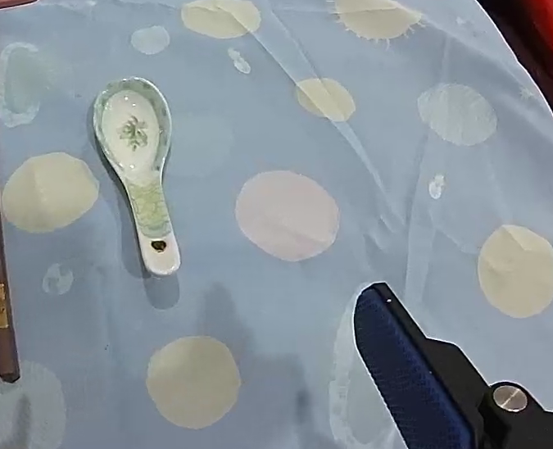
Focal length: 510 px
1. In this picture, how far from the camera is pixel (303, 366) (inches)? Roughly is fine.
approx. 7 inches
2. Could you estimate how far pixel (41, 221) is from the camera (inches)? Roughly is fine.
approx. 8 inches
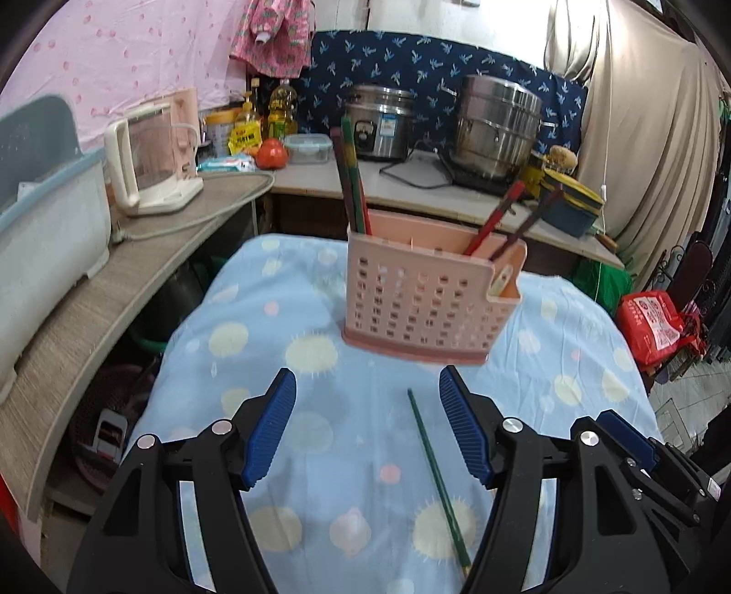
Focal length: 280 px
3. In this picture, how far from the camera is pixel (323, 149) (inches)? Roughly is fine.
approx. 30 inches
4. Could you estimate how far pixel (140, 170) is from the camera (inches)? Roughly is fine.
approx. 18 inches
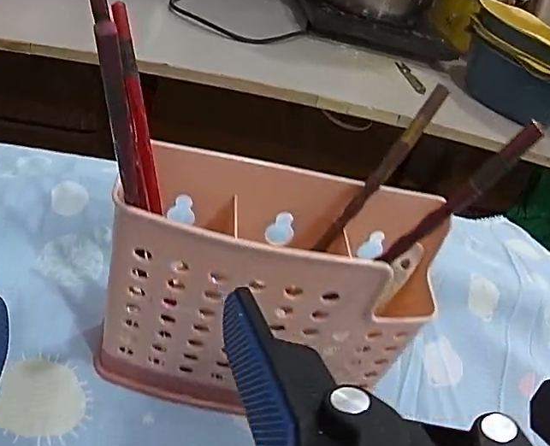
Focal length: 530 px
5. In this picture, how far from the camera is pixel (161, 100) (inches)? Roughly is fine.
approx. 29 inches
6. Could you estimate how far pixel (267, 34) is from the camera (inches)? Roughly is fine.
approx. 30 inches
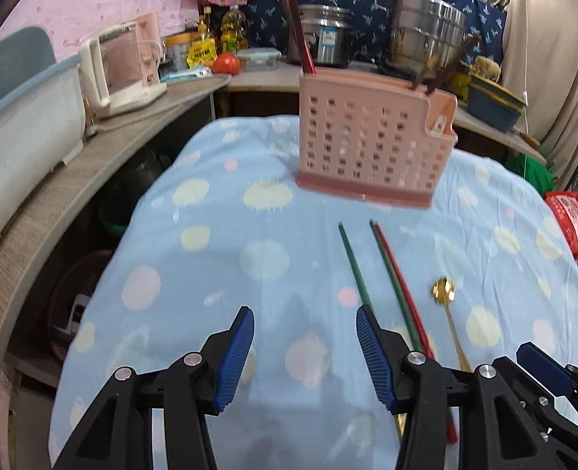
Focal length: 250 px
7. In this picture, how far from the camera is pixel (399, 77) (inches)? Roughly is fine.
approx. 26 inches
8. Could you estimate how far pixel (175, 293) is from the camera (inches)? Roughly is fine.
approx. 8 inches
